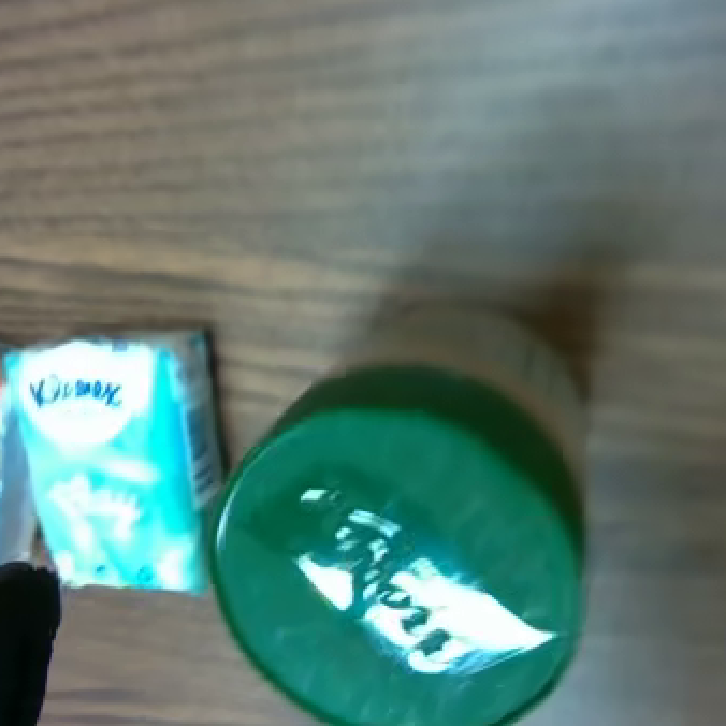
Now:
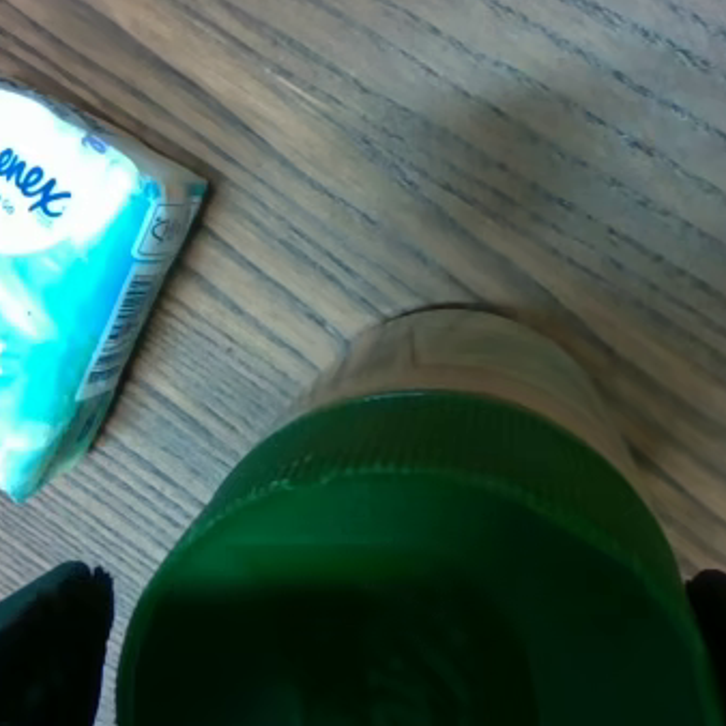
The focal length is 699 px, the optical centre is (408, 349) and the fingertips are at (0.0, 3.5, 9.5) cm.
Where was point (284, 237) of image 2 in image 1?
[268, 336]
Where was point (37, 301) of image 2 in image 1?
[139, 458]
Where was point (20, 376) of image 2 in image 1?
[154, 510]
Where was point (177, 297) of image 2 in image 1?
[229, 412]
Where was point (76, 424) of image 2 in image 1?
[206, 524]
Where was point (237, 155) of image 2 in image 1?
[213, 303]
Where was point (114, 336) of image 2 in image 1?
[197, 456]
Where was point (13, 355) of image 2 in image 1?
[144, 498]
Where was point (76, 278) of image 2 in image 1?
[152, 432]
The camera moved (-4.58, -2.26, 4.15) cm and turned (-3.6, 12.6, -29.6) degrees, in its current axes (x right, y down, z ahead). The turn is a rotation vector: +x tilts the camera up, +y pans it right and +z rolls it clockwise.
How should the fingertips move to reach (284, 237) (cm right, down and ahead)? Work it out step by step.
In image 1: (268, 336)
Lens distortion: small
Corrected for the turn = (268, 336) rotated by (3.6, -12.6, 29.6) degrees = (143, 178)
Shift in x = 143 - 284 = -141 px
Pixels from centre = 143 - 408 = -265 px
Depth = (focal length · move right - pixels from centre · move ahead) / shift = (699 · (-4.58) - (-265) · 4.15) / (-141) = (-3201.42 - (-1099.75)) / (-141) = -2101.67 / (-141) = 14.9 cm
Right of the camera = (x - centre x) · depth / focal length = (284 - 408) · 14.9 / 699 = -2.6 cm
Down from the camera = (y - centre y) · depth / focal length = (237 - 349) · 14.9 / 699 = -2.4 cm
Offset = (right, down, depth) - fingertips = (-2.6, -2.4, 14.9) - (0.0, 3.5, 9.5) = (-2.6, -5.9, 5.4) cm
Between the fingers? no
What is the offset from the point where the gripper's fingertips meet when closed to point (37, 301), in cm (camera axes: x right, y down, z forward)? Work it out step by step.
In image 1: (139, 458)
Lens distortion: small
Corrected for the turn = (139, 458) rotated by (3.6, -12.6, 29.6) degrees = (-60, 219)
Shift in x = -60 - 37 = -97 px
Pixels from centre = -60 - 408 = -468 px
Depth = (focal length · move right - pixels from centre · move ahead) / shift = (699 · (-4.58) - (-468) · 4.15) / (-97) = (-3201.42 - (-1942.2)) / (-97) = -1259.22 / (-97) = 13.0 cm
Right of the camera = (x - centre x) · depth / focal length = (37 - 408) · 13.0 / 699 = -6.9 cm
Down from the camera = (y - centre y) · depth / focal length = (301 - 349) · 13.0 / 699 = -0.9 cm
Offset = (right, down, depth) - fingertips = (-6.9, -0.9, 13.0) - (0.0, 3.5, 9.5) = (-6.9, -4.4, 3.5) cm
Between the fingers? no
